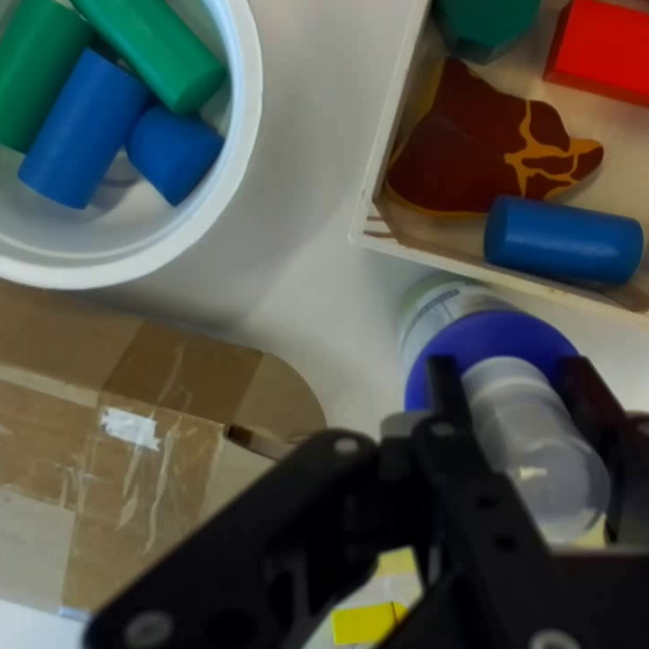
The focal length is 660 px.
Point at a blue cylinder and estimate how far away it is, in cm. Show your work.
Location: (94, 115)
Endpoints: (49, 197), (120, 69)
Size in pixels = √((120 − 49)² + (197 − 69)²) = 146 px
Real size ≈ 6.0 cm
Depth = focal length × real size ÷ size in pixels = 660 × 6.0 ÷ 146 = 27.1 cm
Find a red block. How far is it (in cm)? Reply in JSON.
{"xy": [630, 55], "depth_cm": 25.8}
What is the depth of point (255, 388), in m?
0.277
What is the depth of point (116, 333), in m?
0.278
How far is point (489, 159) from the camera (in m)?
0.292
